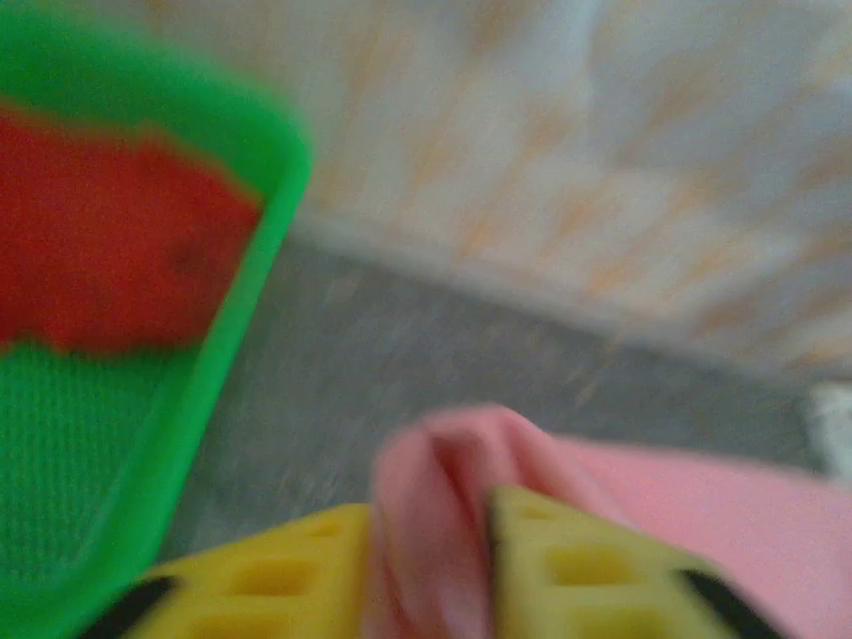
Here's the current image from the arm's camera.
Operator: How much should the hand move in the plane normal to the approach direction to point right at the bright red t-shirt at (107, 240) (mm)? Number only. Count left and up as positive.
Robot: 201, -25
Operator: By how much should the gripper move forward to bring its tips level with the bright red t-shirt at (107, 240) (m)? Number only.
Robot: 0.244
